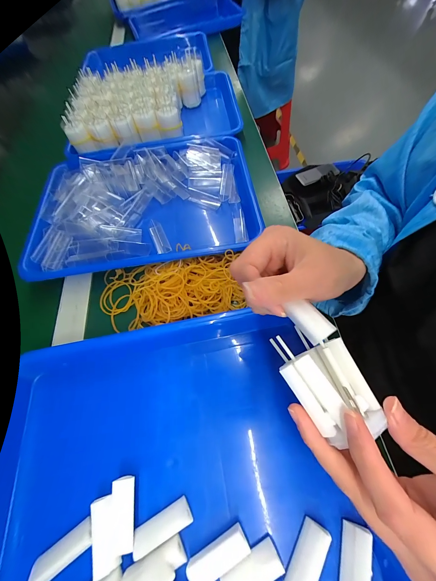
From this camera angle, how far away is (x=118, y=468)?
209mm

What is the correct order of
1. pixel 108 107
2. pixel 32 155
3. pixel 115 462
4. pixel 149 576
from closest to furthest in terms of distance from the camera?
pixel 149 576, pixel 115 462, pixel 108 107, pixel 32 155

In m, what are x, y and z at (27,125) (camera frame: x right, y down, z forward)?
(-0.697, -0.606, 0.848)

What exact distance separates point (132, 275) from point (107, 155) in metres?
0.242

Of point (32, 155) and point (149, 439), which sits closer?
point (149, 439)

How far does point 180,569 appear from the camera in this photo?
177 mm

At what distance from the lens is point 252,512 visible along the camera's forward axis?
19.1 cm

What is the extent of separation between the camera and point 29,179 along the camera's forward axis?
1.061 meters

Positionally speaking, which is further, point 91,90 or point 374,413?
point 91,90

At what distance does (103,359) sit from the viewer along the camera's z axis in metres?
0.243

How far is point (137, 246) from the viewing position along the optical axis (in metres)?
0.325

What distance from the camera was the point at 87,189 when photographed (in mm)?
357

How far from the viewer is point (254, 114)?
109.3cm

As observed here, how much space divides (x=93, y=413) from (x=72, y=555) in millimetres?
98

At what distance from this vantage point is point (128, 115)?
392mm

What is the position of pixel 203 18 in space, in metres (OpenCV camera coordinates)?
(-0.043, -0.796, 0.676)

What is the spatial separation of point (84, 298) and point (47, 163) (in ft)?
3.470

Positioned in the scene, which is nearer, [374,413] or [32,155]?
[374,413]

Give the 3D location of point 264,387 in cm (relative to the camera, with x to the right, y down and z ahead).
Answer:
(4.8, 10.0, 23.9)

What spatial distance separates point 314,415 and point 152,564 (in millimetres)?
165

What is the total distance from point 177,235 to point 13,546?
13.64 inches

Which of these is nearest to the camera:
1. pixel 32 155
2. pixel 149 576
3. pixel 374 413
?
pixel 374 413

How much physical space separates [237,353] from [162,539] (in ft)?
0.516
